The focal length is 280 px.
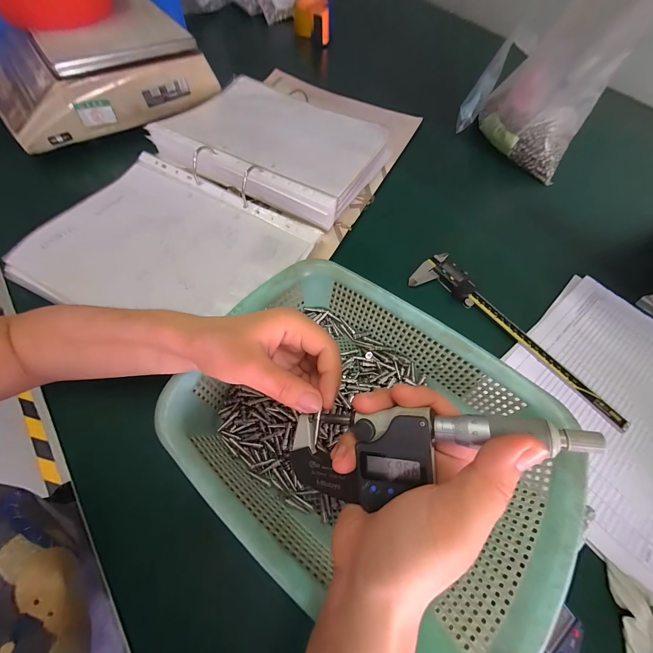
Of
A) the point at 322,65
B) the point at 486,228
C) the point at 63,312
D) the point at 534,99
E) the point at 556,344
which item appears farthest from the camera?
the point at 322,65

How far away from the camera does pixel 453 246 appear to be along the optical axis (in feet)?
1.918

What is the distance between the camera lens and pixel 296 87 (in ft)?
1.894

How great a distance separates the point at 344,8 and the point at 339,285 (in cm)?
116.3

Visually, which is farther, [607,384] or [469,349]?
[607,384]

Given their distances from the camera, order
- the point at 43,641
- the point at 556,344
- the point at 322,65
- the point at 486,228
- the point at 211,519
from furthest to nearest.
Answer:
1. the point at 322,65
2. the point at 486,228
3. the point at 556,344
4. the point at 211,519
5. the point at 43,641

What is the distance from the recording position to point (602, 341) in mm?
348

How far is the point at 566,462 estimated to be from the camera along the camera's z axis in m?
0.205

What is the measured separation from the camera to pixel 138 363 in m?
0.223

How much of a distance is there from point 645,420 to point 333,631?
1.257ft

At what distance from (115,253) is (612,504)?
0.602 metres

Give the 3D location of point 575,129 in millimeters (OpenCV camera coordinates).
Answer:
(409, -325, 460)

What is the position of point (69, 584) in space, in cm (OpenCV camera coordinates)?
(-17.7, 17.7, 19.2)

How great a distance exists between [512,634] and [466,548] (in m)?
0.120

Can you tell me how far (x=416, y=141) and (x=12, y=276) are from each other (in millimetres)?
645

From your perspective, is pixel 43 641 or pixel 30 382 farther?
pixel 30 382

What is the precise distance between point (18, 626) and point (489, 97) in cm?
83.6

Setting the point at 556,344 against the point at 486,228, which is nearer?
the point at 556,344

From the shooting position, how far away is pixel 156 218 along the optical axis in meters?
0.378

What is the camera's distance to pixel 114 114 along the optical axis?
425 millimetres

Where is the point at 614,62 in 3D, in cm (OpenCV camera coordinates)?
(41.6, -38.2, 40.5)

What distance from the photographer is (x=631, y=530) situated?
0.253 m

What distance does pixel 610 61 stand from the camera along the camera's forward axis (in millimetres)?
402
